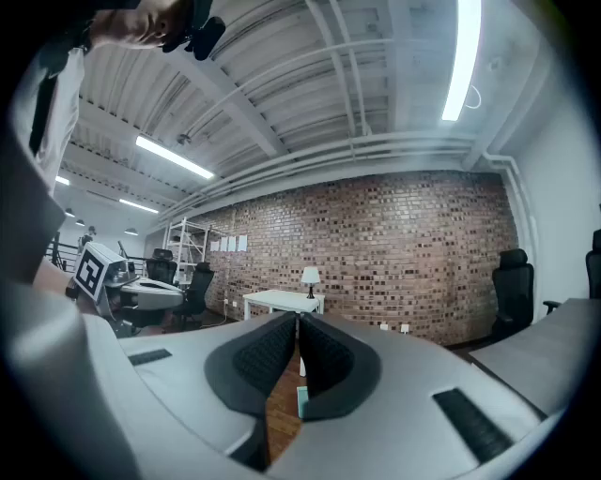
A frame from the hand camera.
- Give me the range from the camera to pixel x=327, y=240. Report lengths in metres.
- Depth: 1.805 m.
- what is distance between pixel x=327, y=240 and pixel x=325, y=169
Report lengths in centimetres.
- They're about 108.2 cm apart.
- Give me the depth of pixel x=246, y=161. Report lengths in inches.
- Close to 86.7 in.
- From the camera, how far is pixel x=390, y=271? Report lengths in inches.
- Looks like 56.8 in.
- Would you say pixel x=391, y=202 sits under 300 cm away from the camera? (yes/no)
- Yes.
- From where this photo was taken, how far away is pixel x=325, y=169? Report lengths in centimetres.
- 197.2 cm.
